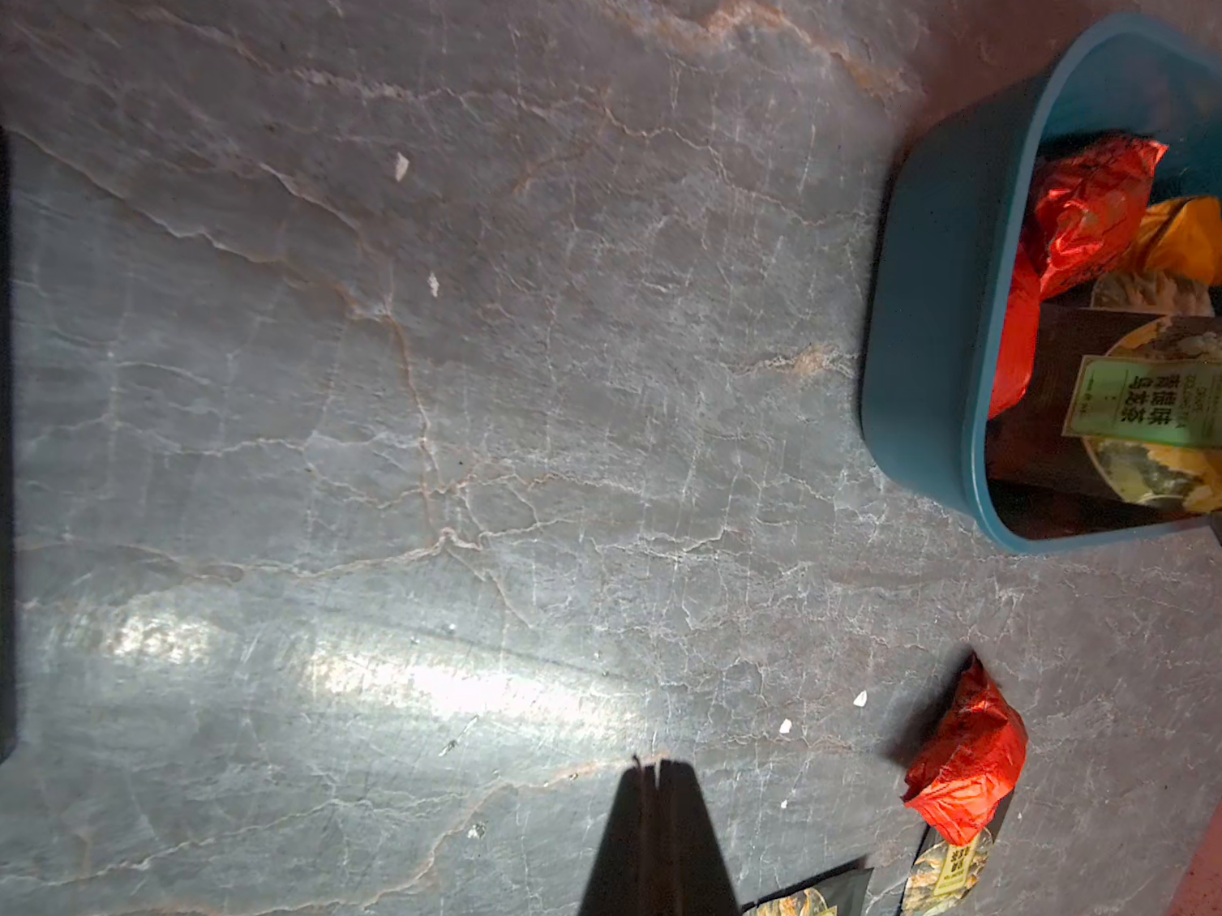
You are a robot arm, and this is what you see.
> Find the depth of the red sachet at (964, 775).
[A] 588 millimetres
[B] 1232 millimetres
[C] 280 millimetres
[D] 134 millimetres
C
> What is the real-world size of the red sachet at (964, 775) at its longest?
[A] 127 millimetres
[B] 26 millimetres
[C] 44 millimetres
[D] 75 millimetres
D
